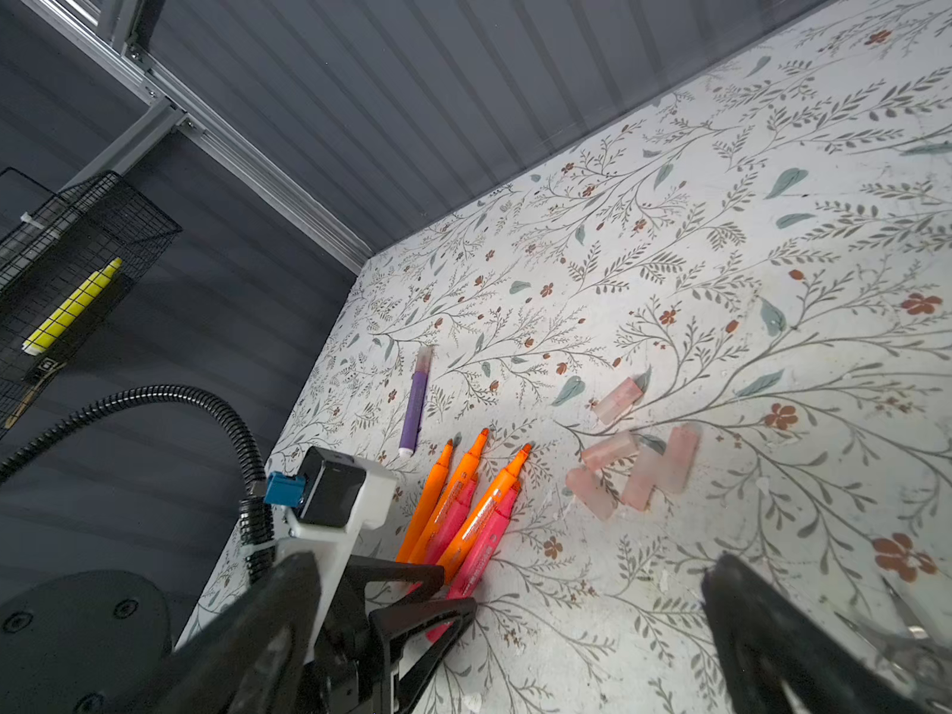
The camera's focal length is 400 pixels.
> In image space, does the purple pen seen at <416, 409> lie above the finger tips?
Yes.
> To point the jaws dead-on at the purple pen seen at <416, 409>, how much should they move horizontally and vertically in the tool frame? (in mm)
Left: 115 mm; down: 166 mm.
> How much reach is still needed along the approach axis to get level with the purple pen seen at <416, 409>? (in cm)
About 31.0 cm.
